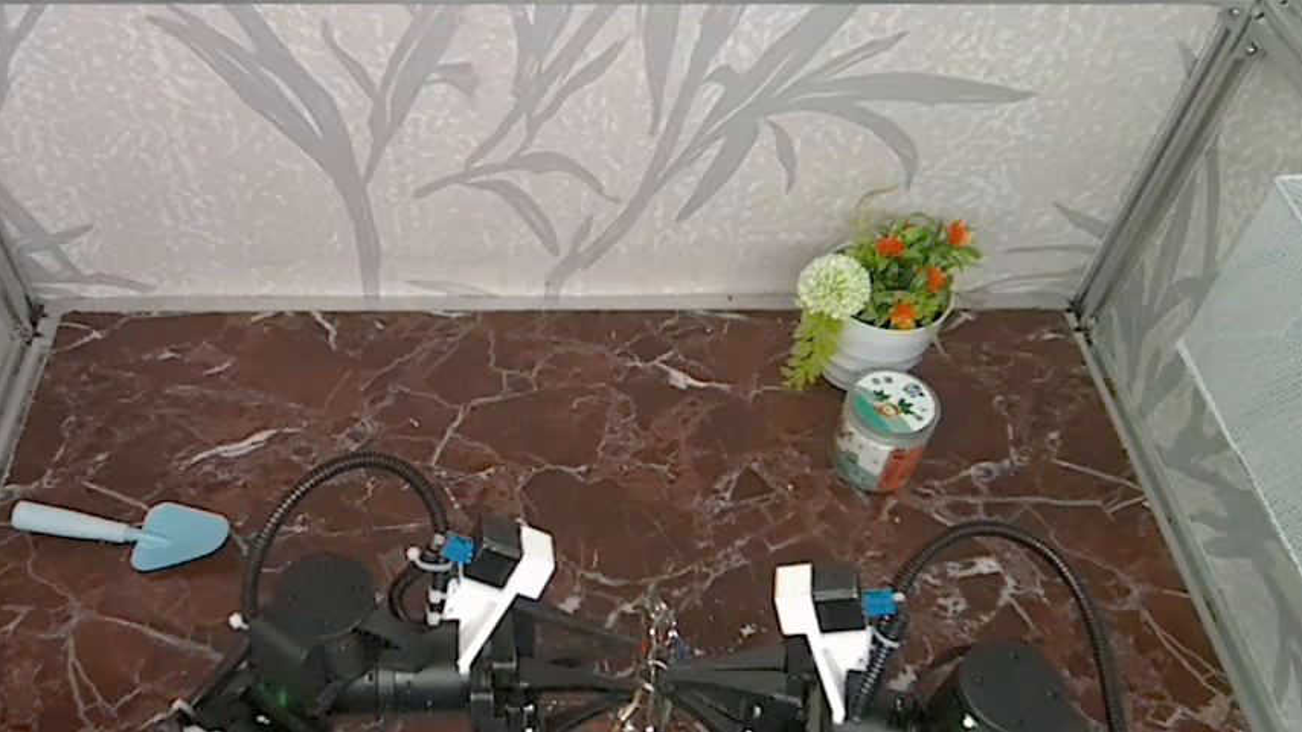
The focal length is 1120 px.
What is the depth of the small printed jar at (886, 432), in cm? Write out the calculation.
True size ≈ 12.1 cm
Edge pixels: (873, 494), (900, 369)
Apparent size = √((900 − 873)² + (494 − 369)²) = 128 px
Distance from the camera = focal length × true size ÷ apparent size = 1120 × 12.1 ÷ 128 = 105.9 cm
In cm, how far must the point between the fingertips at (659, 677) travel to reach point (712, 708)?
3.8
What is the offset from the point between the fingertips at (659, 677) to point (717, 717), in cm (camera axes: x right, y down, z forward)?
3.6, 2.4, -0.4
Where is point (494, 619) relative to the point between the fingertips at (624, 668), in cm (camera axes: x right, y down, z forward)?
-8.1, -4.0, -5.1
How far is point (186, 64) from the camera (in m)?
1.055
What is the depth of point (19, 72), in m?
1.057
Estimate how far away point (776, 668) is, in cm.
68.6
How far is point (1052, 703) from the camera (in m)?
0.601
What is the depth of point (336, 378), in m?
1.185
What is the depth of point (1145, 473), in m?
1.154
